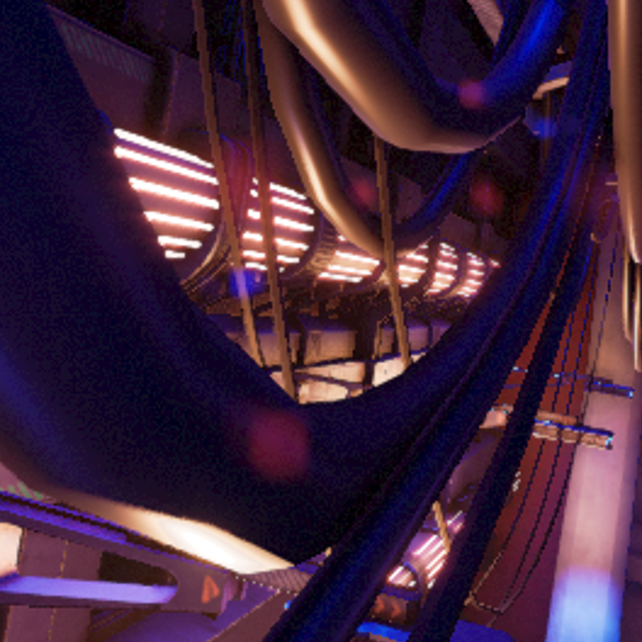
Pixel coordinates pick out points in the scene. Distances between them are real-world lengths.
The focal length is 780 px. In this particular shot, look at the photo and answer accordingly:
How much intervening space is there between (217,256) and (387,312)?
5054 millimetres

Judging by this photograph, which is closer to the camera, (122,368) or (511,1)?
(122,368)

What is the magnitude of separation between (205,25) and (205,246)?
3426 mm

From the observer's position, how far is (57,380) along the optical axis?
0.58 meters

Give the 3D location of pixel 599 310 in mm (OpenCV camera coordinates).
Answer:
(5700, -269, 15435)

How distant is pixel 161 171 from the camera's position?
491cm

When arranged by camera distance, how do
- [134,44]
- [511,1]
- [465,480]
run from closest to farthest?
[511,1] → [134,44] → [465,480]

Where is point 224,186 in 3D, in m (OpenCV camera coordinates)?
(-0.29, -0.43, 2.41)

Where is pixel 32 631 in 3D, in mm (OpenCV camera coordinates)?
(-1964, 2093, 6201)

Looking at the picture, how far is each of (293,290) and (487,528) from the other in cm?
733

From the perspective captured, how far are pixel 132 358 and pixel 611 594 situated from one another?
1464 cm

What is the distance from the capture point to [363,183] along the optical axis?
924cm

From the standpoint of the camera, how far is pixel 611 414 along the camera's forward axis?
15.1 meters

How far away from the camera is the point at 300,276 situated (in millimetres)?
7083

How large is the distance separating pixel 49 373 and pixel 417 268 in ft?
30.9

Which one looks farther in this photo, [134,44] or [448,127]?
[134,44]

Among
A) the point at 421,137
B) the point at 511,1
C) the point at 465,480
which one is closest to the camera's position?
the point at 421,137

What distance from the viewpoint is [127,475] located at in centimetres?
68

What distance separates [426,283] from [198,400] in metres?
9.61

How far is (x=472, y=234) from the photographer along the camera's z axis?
568 inches

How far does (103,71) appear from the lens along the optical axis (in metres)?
5.05

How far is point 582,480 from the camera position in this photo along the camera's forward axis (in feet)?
48.1

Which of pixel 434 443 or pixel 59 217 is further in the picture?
pixel 434 443
